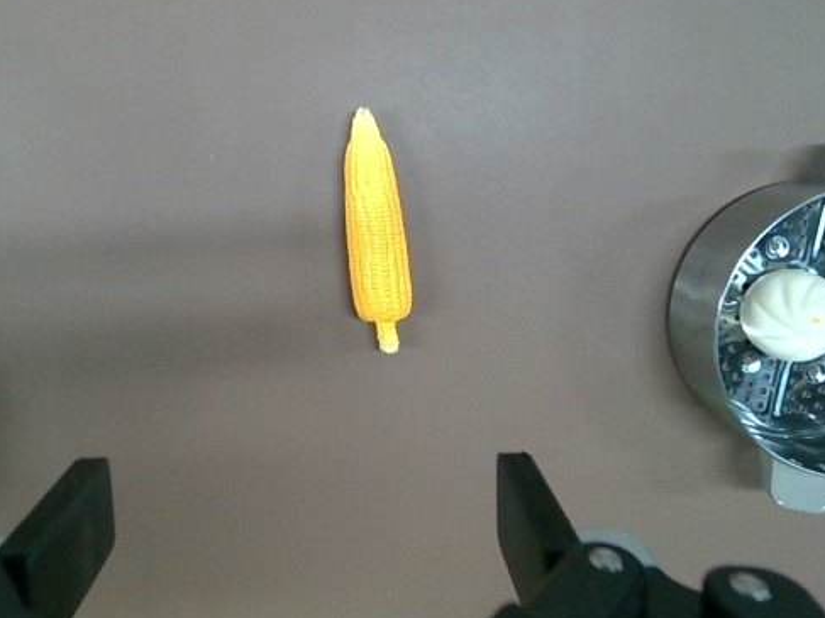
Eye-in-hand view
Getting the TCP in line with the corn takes 0.04 m right and 0.01 m up.
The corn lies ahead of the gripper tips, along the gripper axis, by 0.38 m.
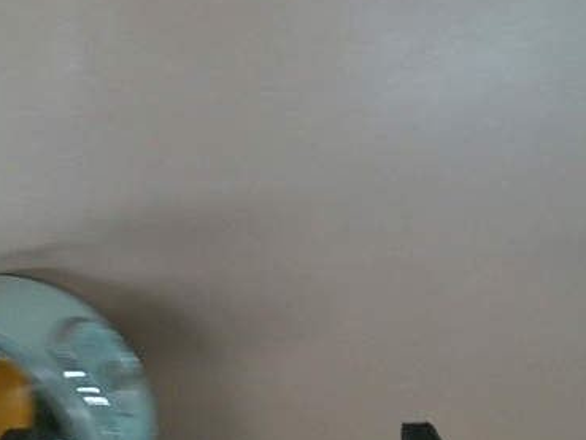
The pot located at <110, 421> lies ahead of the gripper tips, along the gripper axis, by 0.26 m.
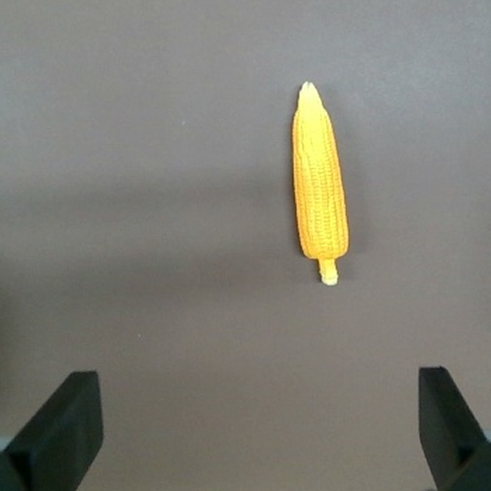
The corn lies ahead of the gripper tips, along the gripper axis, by 0.38 m.
